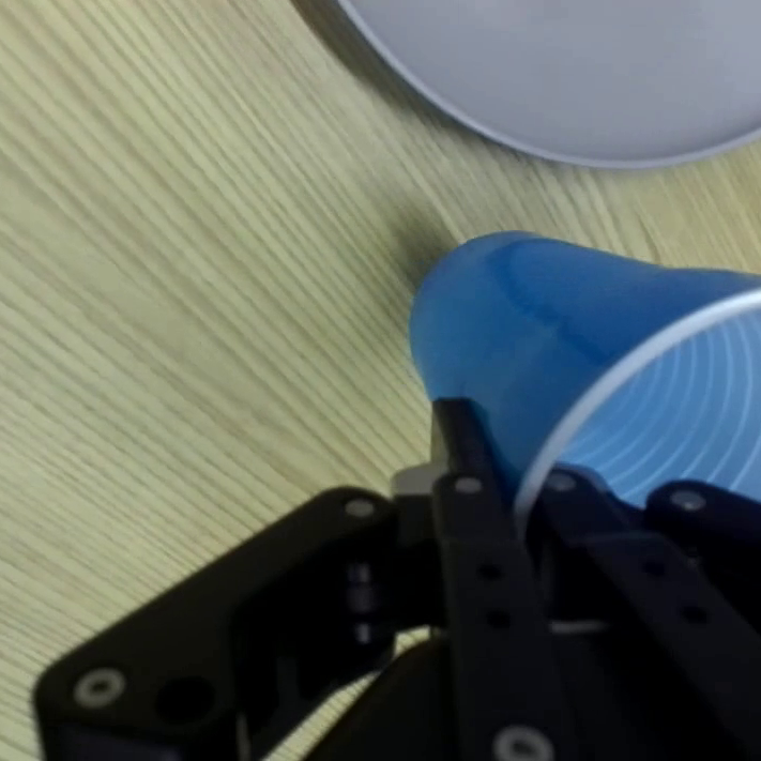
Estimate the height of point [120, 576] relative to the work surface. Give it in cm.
0.0
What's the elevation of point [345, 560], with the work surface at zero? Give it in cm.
15.0
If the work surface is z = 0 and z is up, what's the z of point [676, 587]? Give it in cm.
17.9
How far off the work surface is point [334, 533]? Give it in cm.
14.8
